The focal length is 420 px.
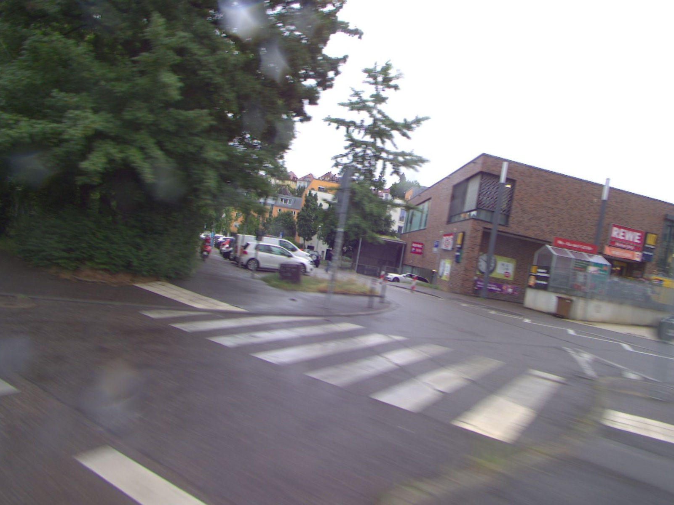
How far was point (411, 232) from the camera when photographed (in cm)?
4756

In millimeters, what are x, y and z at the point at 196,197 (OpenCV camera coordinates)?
(-3606, -1352, 11055)

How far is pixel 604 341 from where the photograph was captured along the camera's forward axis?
1248 centimetres

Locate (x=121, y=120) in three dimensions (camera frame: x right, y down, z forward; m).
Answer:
(-4.21, -2.50, 8.56)

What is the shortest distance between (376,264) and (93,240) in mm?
47009

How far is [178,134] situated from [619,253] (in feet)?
102

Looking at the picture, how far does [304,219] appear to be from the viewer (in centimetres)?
7108

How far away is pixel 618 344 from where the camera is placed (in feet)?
40.0

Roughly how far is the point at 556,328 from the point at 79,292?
554 inches

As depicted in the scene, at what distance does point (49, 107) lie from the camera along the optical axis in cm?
846

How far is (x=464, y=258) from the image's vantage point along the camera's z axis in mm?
27076

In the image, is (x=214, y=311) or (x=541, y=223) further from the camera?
(x=541, y=223)

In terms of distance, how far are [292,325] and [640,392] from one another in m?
6.27

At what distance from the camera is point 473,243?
87.8 ft

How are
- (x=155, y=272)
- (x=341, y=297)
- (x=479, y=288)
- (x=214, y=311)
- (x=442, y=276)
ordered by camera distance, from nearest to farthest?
(x=214, y=311) → (x=155, y=272) → (x=341, y=297) → (x=479, y=288) → (x=442, y=276)

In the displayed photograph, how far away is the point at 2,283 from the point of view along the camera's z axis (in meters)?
8.66

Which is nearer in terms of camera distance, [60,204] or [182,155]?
[182,155]

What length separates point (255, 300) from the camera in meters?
10.7

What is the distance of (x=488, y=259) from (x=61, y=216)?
21492mm

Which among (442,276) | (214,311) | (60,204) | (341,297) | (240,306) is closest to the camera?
(214,311)

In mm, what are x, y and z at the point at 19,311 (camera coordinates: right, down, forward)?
(-5075, 914, 7015)

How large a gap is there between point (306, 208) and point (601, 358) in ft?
209

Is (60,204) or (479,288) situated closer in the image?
(60,204)
